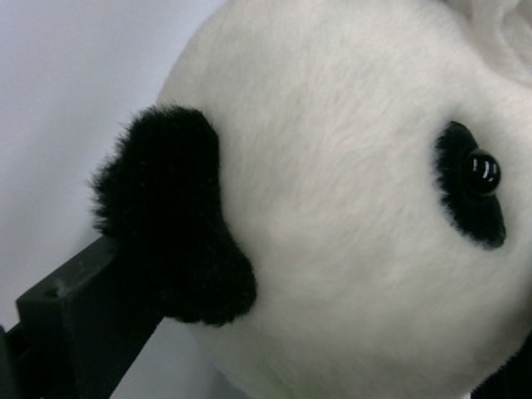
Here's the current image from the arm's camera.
(1) When adding a border on one side to centre the eye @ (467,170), which side is left without a border, right or left?
Solution: left
(2) From the camera's view, which side of the eye should you push, right or left, to slide it toward the black ear?
Solution: right
(3) To crop the panda out of this picture while leaving the black ear in, which edge, right or left, should the crop come from?
Solution: right
